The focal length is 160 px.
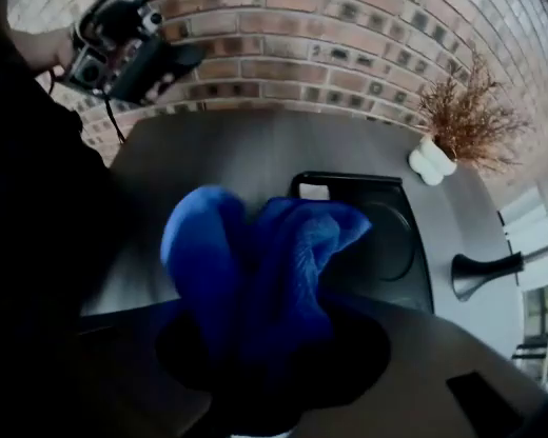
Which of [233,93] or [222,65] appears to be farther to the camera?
[233,93]

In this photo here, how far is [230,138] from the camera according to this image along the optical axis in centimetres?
27.0

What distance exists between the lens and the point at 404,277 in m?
0.196

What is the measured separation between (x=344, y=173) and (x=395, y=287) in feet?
0.655

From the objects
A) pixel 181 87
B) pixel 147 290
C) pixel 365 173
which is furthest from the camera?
pixel 181 87

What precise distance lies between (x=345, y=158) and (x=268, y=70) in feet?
1.041

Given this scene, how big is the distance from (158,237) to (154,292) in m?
0.074

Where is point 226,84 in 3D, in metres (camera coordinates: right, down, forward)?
(-0.134, -0.377, 0.346)

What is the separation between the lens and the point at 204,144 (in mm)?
259

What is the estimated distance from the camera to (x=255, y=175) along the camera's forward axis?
243mm

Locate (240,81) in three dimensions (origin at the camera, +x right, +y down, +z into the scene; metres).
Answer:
(-0.090, -0.379, 0.342)

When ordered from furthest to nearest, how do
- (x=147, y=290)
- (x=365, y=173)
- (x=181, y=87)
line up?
(x=181, y=87) → (x=365, y=173) → (x=147, y=290)

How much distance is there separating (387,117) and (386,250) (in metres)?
0.506

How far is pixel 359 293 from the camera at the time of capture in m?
0.185

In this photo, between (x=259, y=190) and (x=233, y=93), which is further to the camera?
(x=233, y=93)

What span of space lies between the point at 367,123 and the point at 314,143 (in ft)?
0.656

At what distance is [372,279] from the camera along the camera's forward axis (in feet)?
0.635

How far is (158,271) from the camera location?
0.582 ft

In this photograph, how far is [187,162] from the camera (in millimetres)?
242

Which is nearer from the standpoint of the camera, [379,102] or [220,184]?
[220,184]

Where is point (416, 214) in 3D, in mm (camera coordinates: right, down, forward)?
(271, -4, 244)

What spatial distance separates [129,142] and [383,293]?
549mm

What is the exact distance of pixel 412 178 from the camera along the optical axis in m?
0.279
